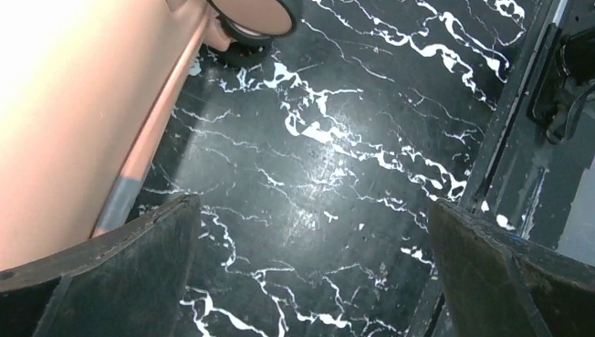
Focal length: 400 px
Prompt: Taking depth into account, what's the distance between the wheel at pixel (254, 2) and the luggage at pixel (39, 89)?
Response: Around 107 millimeters.

Prompt: How far does the camera sit from the wheel at pixel (254, 2)?
Response: 201 millimeters.

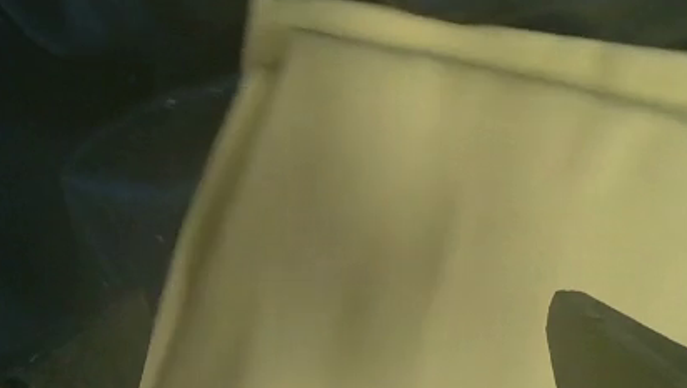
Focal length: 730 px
Prompt: Taking depth into account, what's the distance between the surface at (406, 104) and the cloth at pixel (484, 225)?
Response: Around 40 millimeters.

Prompt: How far does the camera sit from the cloth at pixel (484, 225)?
Response: 196 millimeters.

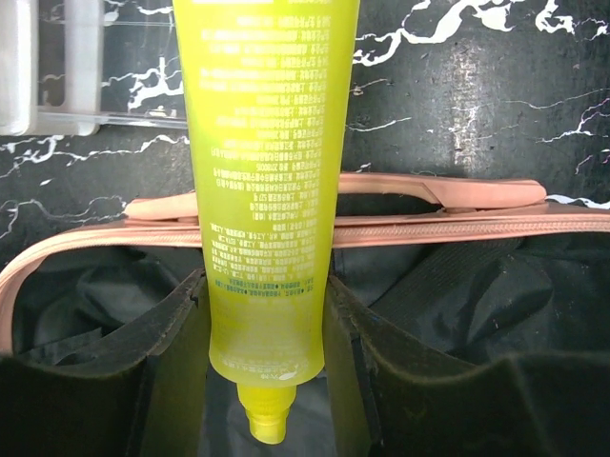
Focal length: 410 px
Prompt: Taking depth into account, what's the distance between the surface at (56, 126) and the yellow-green tube at pixel (263, 190)?
Response: Around 235 millimeters.

Prompt: How far does the camera sit from the yellow-green tube at pixel (263, 190)?
Response: 102 millimeters.

